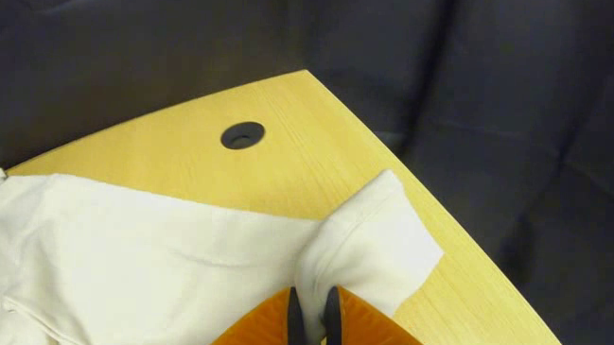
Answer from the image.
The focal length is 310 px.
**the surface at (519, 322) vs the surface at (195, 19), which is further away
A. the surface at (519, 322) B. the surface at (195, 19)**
B

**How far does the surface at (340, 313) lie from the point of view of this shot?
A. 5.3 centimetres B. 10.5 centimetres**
B

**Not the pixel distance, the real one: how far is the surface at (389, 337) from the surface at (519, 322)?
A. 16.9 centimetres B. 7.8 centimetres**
A

